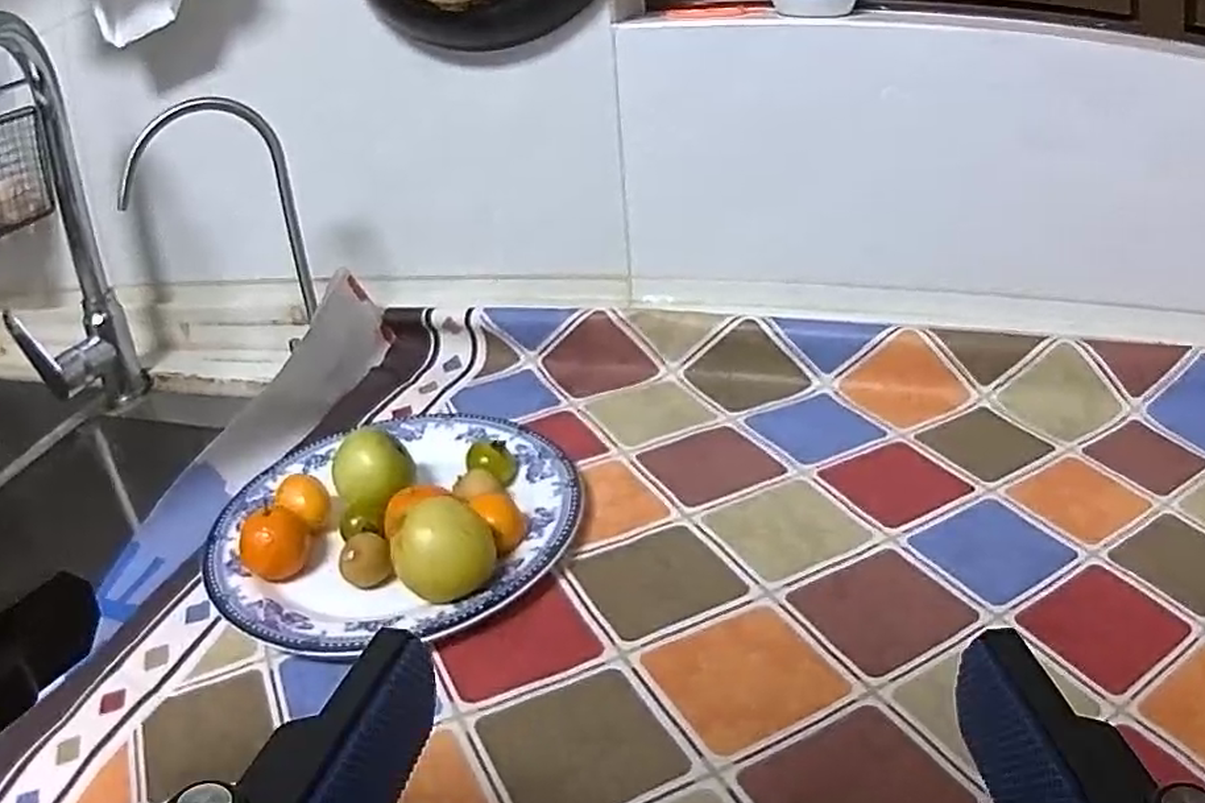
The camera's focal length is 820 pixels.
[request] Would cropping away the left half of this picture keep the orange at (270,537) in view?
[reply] No.
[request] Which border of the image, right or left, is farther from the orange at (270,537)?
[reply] Right.
